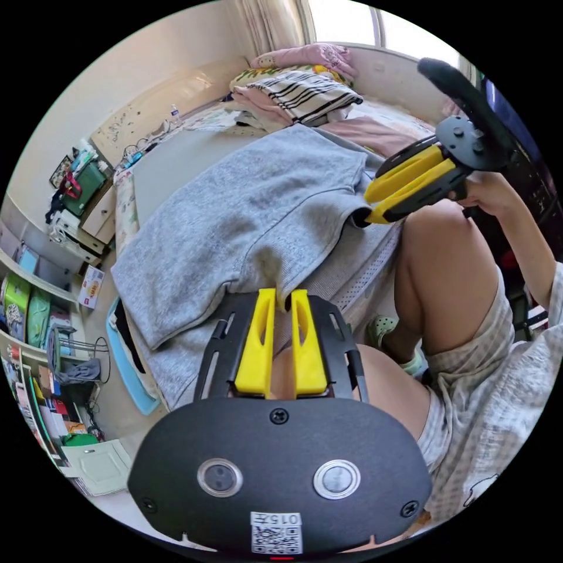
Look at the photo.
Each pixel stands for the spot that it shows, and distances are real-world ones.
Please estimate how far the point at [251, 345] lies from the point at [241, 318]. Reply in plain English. Straight-line distance, the point at [251, 345] to the point at [241, 318]: 20 mm.
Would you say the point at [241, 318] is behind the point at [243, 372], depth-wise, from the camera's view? yes
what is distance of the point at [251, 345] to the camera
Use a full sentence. The image puts the point at [251, 345] at a depth of 78 mm.
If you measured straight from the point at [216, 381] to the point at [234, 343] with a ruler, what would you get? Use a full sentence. The Euclidean distance from the point at [216, 381] to the point at [234, 343] measures 21 mm.
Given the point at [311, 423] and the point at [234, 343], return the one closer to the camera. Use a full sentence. Of the point at [311, 423] and the point at [234, 343], the one in front from the camera's view is the point at [311, 423].
